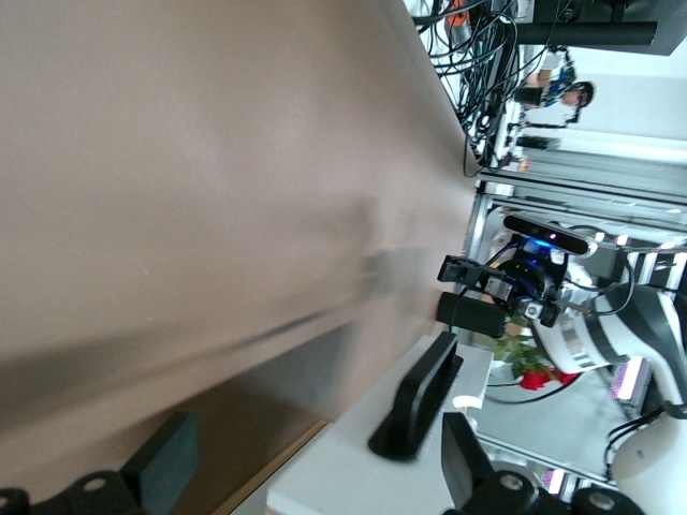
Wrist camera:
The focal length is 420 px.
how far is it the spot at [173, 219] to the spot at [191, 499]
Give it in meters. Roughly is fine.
0.23 meters
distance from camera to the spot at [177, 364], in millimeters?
271 millimeters
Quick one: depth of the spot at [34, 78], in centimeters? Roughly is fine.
16 centimeters
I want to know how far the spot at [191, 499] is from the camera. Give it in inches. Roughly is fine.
13 inches
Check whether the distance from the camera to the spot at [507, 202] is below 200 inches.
yes
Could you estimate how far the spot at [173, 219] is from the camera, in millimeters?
240 millimeters
